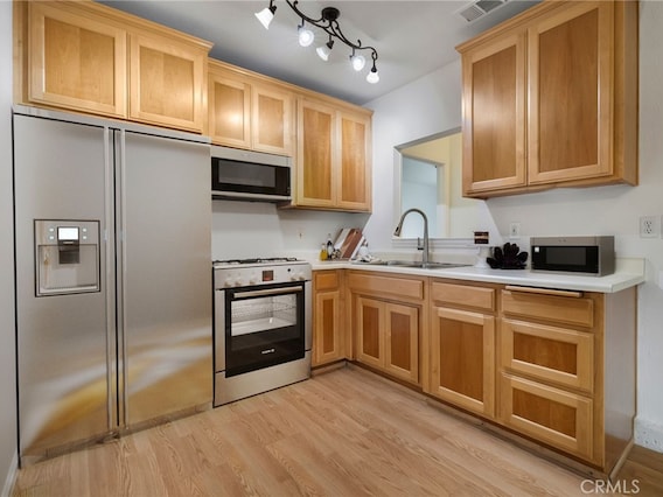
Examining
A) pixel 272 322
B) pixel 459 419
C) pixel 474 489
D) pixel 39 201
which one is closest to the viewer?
pixel 474 489

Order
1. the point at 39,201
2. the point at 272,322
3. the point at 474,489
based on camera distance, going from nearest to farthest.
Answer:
the point at 474,489
the point at 39,201
the point at 272,322

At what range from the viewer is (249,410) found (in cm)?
234

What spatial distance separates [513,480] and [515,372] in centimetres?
51

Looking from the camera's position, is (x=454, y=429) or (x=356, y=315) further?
(x=356, y=315)

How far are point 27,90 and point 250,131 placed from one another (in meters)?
1.35

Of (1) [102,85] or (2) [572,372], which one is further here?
(1) [102,85]

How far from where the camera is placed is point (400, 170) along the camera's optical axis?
135 inches

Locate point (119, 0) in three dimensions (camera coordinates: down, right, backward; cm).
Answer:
(-153, -130, -215)

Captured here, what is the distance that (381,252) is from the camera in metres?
3.51

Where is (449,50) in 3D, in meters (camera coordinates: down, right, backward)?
(-1.56, 0.94, -2.65)

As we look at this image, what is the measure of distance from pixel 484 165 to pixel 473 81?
599 millimetres

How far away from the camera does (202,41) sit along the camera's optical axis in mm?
2392

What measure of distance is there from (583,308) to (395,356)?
1348 millimetres

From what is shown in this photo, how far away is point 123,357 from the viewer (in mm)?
2032

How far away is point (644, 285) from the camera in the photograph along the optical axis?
72.3 inches

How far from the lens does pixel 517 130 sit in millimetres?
2090

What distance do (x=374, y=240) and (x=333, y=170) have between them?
86 cm

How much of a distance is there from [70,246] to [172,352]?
83 centimetres

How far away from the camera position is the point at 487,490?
1.52m

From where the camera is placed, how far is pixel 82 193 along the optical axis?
1928 millimetres

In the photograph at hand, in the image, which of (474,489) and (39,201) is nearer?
(474,489)

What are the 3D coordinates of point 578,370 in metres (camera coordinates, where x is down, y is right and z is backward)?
(0.58, 1.18, -1.58)
